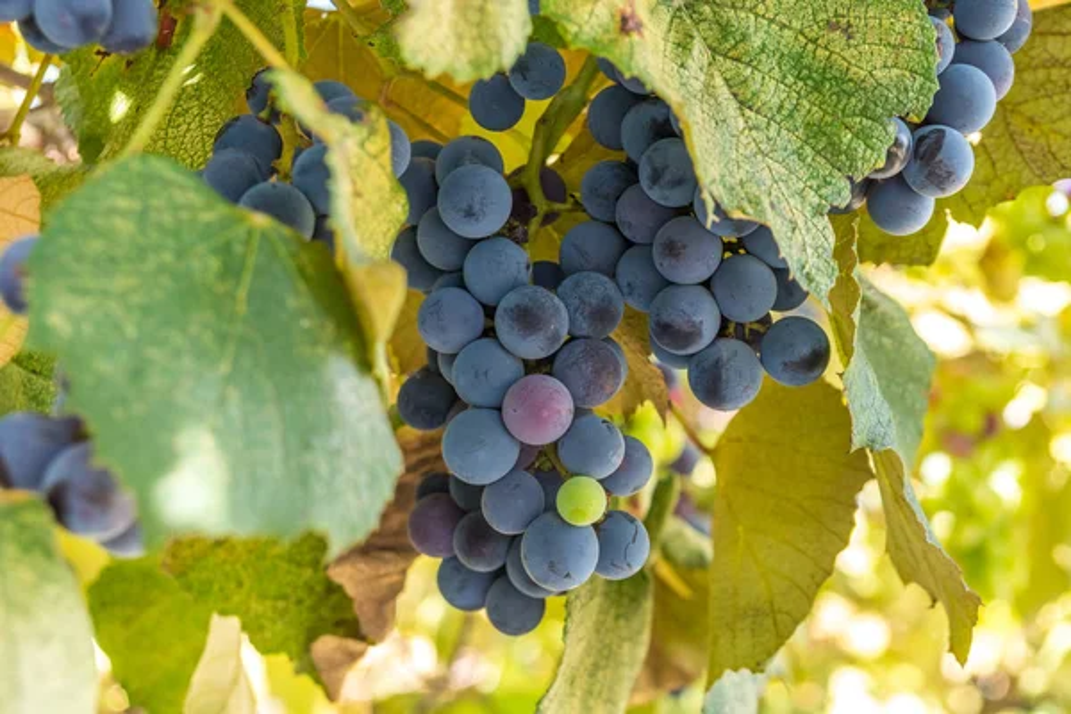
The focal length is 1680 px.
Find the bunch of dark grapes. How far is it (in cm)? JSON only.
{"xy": [511, 404], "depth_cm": 38.5}
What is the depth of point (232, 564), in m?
0.449
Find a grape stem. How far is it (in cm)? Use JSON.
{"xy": [554, 136], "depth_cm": 43.0}
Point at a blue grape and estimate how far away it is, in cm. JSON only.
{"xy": [86, 495], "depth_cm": 30.3}
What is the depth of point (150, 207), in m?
0.309
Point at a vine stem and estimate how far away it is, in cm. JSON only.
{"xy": [174, 79], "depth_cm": 33.7}
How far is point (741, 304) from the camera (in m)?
0.403
